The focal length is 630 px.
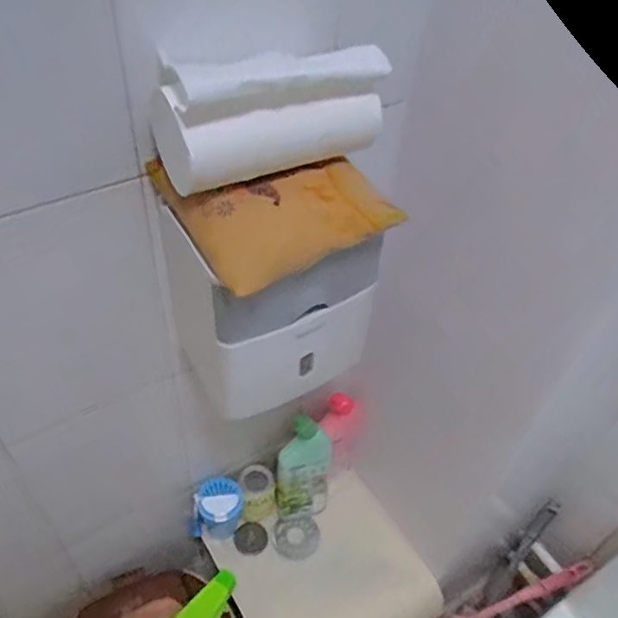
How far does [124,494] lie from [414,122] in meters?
0.640

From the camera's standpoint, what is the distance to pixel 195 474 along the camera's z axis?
0.963 meters

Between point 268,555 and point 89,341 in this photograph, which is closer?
point 89,341

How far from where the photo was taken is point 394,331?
0.967 m

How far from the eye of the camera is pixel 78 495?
32.85 inches

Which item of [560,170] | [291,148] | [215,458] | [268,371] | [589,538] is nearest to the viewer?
[291,148]

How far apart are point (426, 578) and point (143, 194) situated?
30.90 inches

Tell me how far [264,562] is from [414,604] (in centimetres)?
25.3

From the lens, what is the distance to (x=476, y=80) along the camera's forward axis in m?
0.749

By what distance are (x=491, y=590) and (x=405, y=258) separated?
2.758ft

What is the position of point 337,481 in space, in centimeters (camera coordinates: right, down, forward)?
(4.8, 29.2, 105.9)

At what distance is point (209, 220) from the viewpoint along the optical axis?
51.9 cm

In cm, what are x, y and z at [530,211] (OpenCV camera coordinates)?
(31.0, -13.7, 87.6)

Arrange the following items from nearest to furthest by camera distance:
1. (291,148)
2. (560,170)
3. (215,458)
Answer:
(291,148) < (560,170) < (215,458)

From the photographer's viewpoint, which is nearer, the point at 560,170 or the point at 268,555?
the point at 560,170

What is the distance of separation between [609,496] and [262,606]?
0.595 meters

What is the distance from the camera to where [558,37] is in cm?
74.5

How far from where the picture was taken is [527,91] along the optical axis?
0.774m

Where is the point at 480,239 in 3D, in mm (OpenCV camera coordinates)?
(246, -100, 899)

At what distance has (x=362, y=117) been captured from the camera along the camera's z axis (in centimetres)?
54.9

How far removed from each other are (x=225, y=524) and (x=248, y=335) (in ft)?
1.780

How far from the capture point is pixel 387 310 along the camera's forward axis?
0.950 metres

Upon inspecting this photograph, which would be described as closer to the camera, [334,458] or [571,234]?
[571,234]
